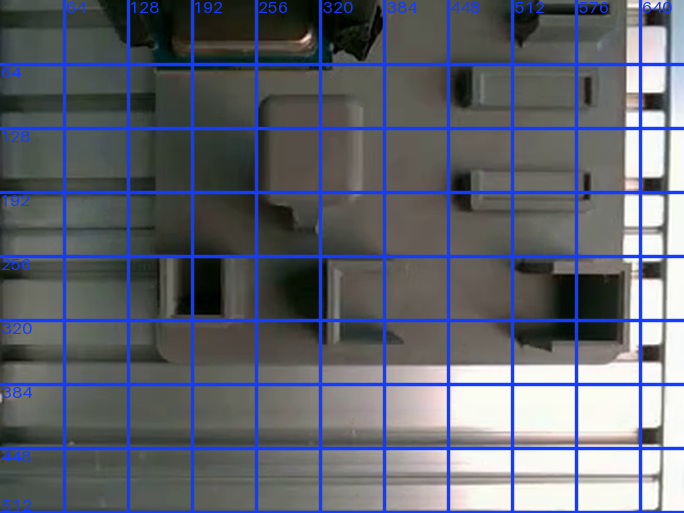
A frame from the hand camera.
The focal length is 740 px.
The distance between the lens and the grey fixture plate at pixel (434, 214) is 13.6 inches.
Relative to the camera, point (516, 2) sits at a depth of 13.9 inches.
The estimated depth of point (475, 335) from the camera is 13.6 inches.
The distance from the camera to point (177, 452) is 13.4 inches.
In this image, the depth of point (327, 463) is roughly 13.6 inches.
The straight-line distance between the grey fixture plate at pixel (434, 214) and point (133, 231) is 5.6 inches.
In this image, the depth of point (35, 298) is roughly 13.3 inches.
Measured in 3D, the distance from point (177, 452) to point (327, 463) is 2.8 inches.
